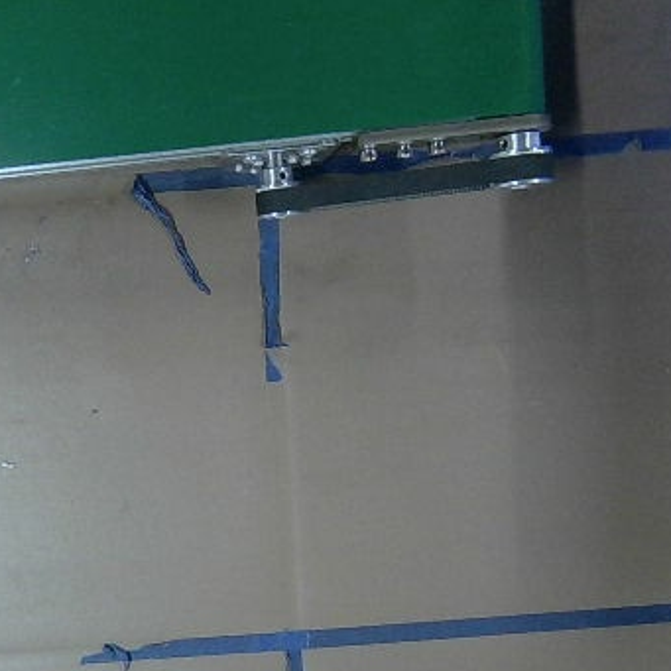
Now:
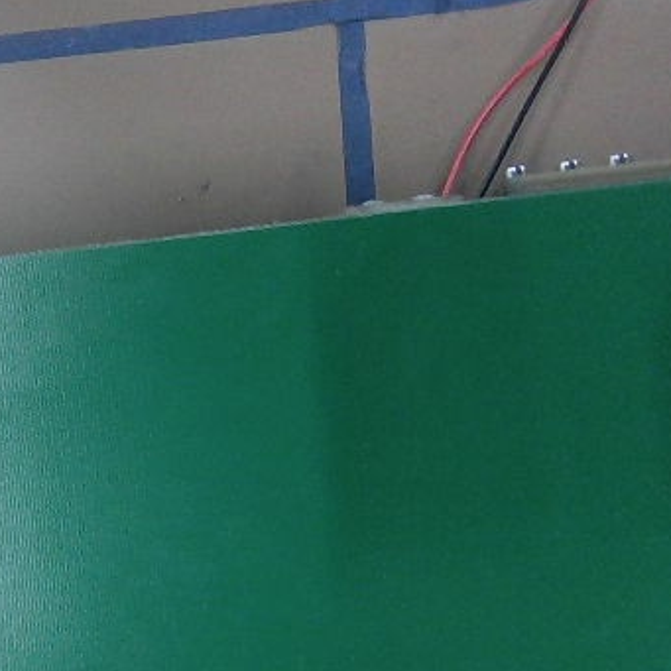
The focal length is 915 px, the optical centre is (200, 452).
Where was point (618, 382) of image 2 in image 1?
out of view
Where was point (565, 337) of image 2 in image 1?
out of view
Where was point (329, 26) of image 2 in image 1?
out of view
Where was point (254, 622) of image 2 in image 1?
[152, 51]
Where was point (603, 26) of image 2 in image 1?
out of view
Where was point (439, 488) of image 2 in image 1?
out of view
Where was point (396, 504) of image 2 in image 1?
out of view
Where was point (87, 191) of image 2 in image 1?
out of view
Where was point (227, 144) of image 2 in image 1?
out of view
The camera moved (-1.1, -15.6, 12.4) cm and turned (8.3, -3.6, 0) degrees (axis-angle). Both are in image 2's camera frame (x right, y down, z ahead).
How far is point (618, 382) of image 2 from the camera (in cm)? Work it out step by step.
Same point in image 1: out of view, so can't triangulate
Depth ~ 25.5 cm
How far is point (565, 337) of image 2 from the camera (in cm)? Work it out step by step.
Same point in image 1: out of view, so can't triangulate
Depth ~ 25.5 cm
